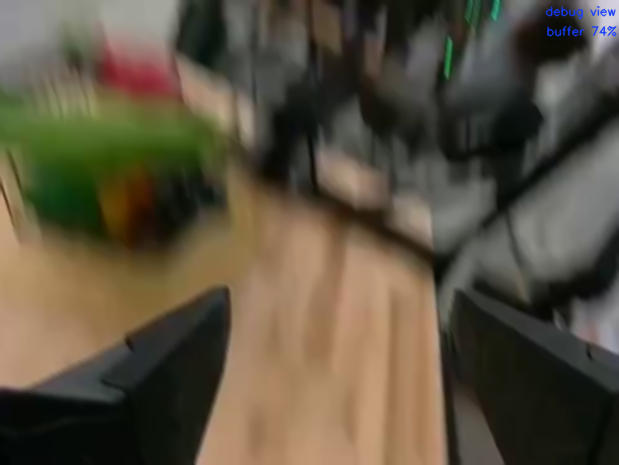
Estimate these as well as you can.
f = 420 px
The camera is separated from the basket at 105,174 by 436 mm.
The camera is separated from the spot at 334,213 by 758 mm.
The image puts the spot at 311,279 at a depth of 642 mm.
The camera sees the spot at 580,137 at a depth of 586 mm.
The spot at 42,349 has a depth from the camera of 397 mm.
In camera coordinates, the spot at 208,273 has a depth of 556 mm.
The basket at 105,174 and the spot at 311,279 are 327 mm apart.
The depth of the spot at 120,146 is 418 mm.
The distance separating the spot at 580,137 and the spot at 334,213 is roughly 394 mm.
